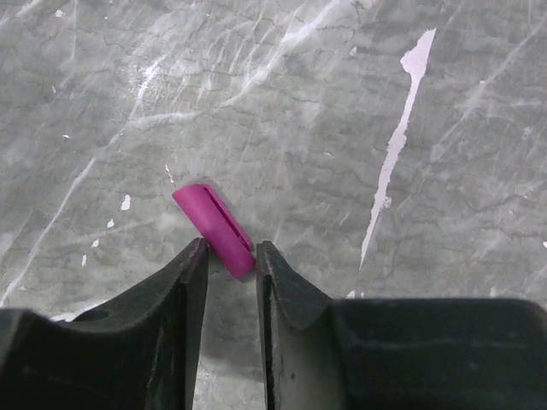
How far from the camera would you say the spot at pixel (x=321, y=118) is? 0.156 m
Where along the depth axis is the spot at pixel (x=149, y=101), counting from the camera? 0.155 m
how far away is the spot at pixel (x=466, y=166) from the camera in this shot 0.156 m
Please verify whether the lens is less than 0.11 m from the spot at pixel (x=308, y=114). No
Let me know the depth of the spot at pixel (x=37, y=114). 0.154 m
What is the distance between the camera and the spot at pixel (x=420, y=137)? 0.157 m
